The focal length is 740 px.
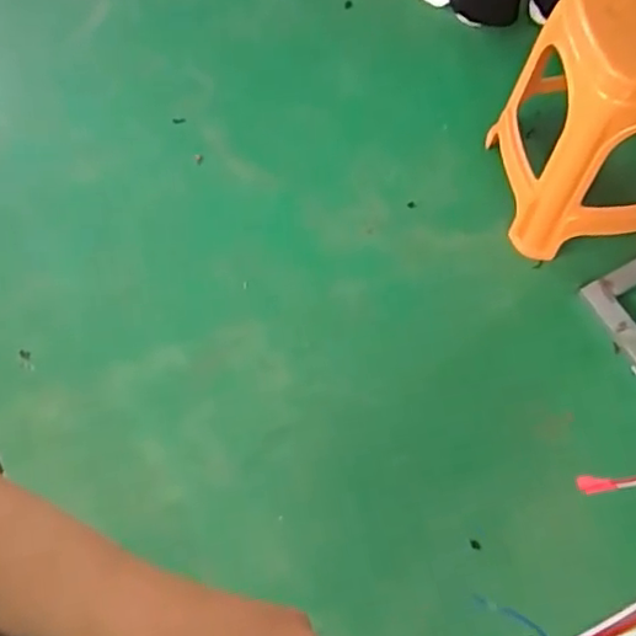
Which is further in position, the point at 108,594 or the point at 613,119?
the point at 613,119

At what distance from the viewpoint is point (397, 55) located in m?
1.694

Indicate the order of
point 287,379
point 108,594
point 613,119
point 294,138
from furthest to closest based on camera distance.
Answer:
point 294,138 > point 287,379 > point 613,119 > point 108,594

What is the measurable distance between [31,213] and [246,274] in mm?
468

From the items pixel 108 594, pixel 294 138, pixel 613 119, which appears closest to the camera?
pixel 108 594

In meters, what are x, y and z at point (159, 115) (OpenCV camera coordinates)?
(-0.339, -0.437, 1.619)

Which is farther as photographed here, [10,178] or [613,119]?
[10,178]

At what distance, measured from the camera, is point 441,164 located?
1.555m

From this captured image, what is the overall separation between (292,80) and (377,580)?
108.2 centimetres

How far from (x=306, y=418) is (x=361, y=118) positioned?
0.697 metres

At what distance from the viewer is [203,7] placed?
172.7 centimetres

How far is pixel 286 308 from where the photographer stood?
141.7 centimetres

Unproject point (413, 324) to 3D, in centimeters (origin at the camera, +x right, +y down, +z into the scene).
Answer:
(18.5, 1.2, 141.3)

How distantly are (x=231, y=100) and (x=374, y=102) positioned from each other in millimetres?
314

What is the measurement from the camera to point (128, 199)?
1545 mm

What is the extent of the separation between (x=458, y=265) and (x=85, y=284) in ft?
2.372

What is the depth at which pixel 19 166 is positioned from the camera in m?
1.616

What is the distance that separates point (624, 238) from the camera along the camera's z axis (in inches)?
55.28

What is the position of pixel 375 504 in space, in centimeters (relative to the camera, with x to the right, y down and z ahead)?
(10.0, 32.1, 127.3)

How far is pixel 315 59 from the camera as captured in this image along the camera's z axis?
1712mm

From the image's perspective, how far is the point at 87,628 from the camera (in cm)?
27.2

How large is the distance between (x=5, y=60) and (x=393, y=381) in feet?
3.976

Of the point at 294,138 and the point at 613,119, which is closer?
the point at 613,119
